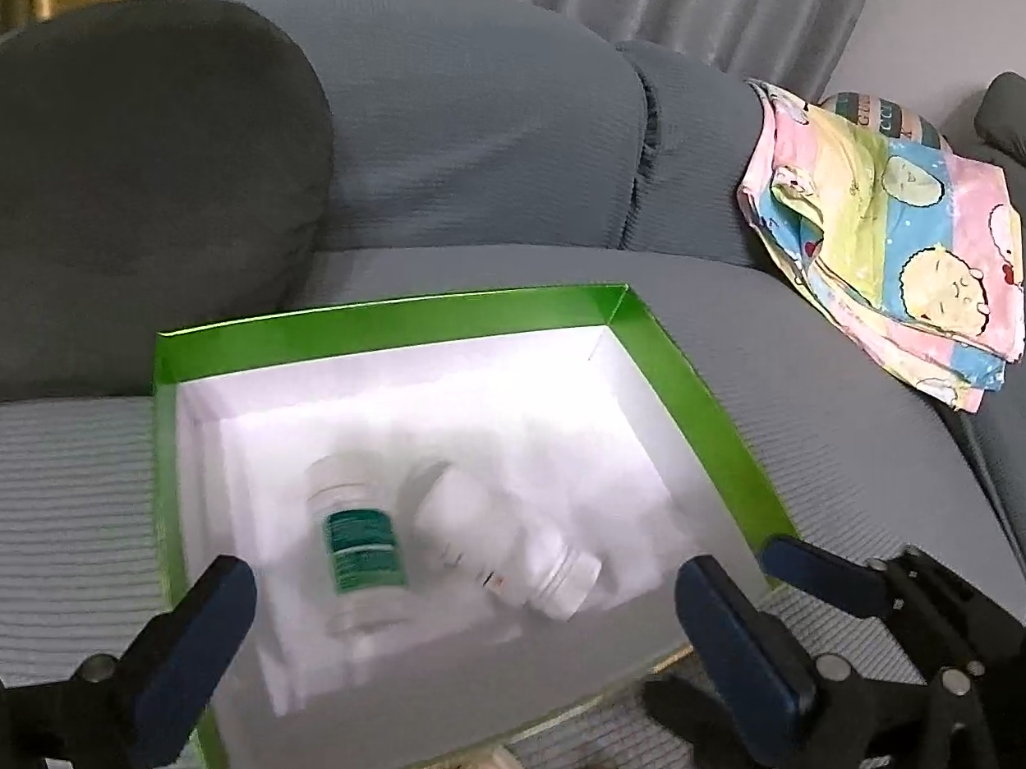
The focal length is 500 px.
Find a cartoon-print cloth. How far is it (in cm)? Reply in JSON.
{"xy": [878, 214], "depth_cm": 52.7}
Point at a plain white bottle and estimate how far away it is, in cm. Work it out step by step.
Location: (480, 530)
Edge pixels: (426, 495), (585, 597)
Size in the image = sqrt((585 - 426)^2 + (597 - 495)^2) = 189 px
True size: about 8.1 cm
Distance = focal length * true size / size in the image = 500 * 8.1 / 189 = 21.4 cm
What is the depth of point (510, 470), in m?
0.271
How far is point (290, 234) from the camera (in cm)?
22.2
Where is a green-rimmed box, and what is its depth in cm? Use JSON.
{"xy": [563, 396], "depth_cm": 30.7}
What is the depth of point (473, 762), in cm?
15.4
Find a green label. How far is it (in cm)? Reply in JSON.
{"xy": [357, 537], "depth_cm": 19.3}
